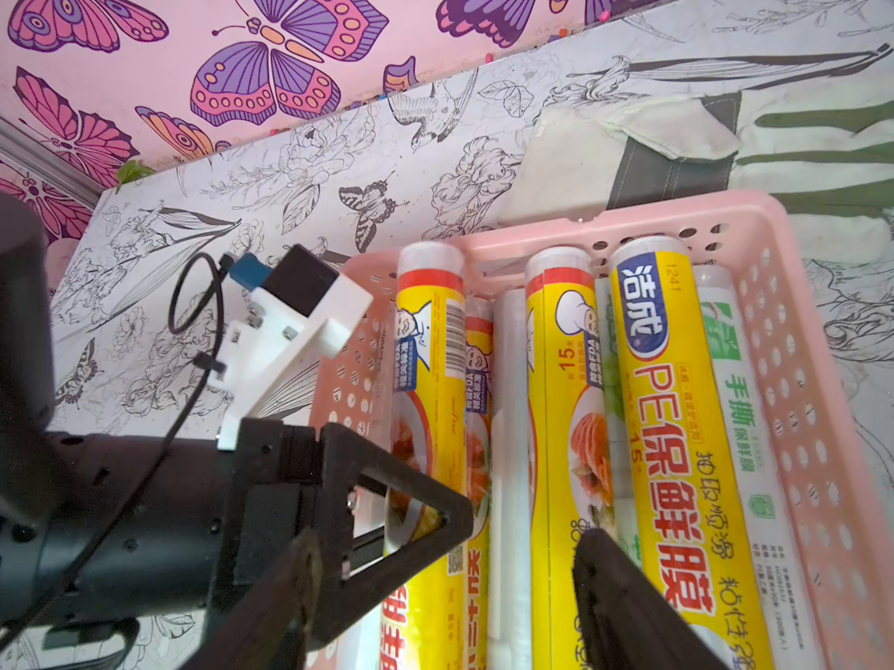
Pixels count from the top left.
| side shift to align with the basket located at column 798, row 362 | Right: 0.153 m |
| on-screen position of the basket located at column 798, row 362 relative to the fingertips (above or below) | Above |
